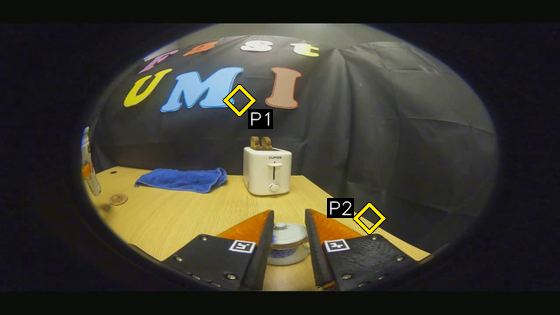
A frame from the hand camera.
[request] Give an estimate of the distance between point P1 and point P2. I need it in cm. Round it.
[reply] 87 cm
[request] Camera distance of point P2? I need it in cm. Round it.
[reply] 50 cm
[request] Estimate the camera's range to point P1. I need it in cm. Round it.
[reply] 46 cm
